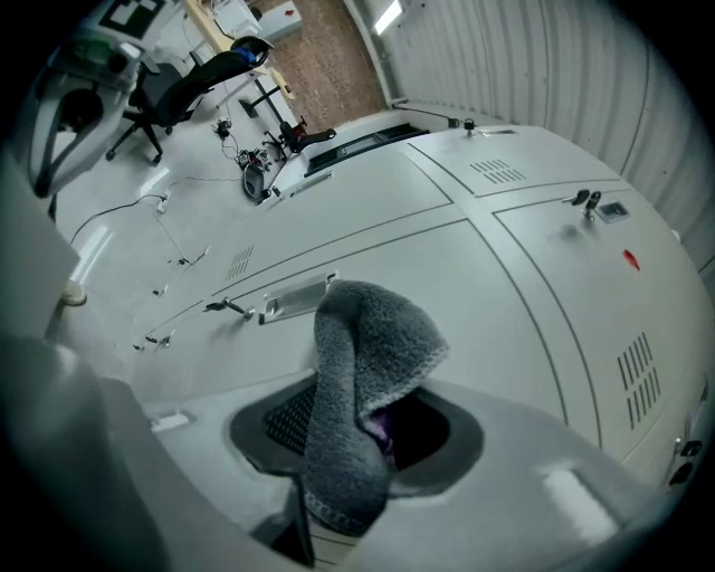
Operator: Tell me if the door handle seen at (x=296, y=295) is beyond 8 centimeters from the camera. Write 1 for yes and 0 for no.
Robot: 1
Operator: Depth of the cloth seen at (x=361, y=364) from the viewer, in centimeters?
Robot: 7.8
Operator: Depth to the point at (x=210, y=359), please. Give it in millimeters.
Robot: 181
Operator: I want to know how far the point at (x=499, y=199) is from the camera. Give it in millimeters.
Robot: 147
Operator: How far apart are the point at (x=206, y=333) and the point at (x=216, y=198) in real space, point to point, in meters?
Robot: 1.750
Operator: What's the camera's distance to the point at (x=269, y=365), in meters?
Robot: 0.144
